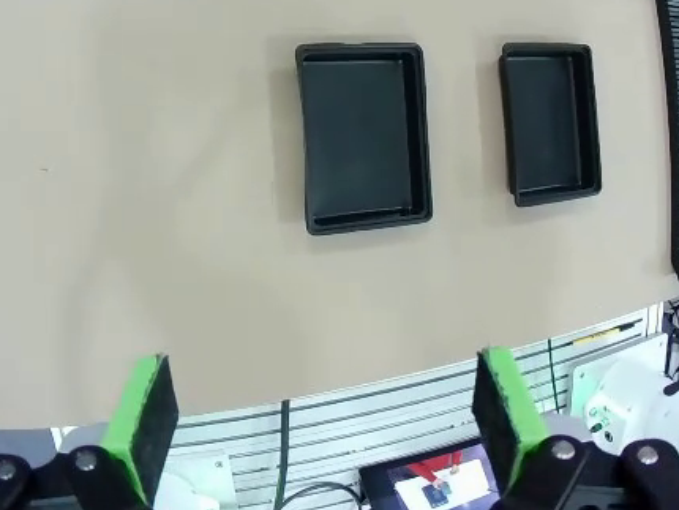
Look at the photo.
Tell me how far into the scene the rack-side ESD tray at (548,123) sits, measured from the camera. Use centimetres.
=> 66.9 cm
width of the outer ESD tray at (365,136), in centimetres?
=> 13.1 cm
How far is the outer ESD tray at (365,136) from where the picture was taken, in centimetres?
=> 60.3 cm
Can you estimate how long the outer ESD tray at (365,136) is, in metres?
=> 0.191 m
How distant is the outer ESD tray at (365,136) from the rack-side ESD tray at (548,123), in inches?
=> 9.7 in
